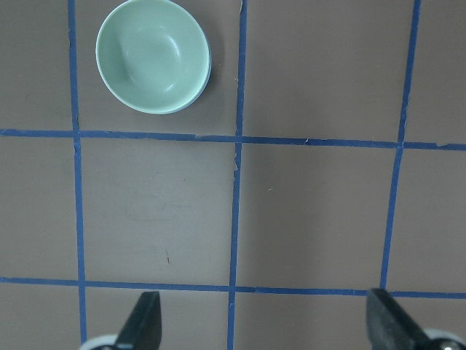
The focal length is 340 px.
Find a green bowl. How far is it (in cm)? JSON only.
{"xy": [153, 65], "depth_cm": 47.1}
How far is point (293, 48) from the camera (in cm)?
48.0
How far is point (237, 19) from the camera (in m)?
0.474
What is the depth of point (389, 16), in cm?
47.3
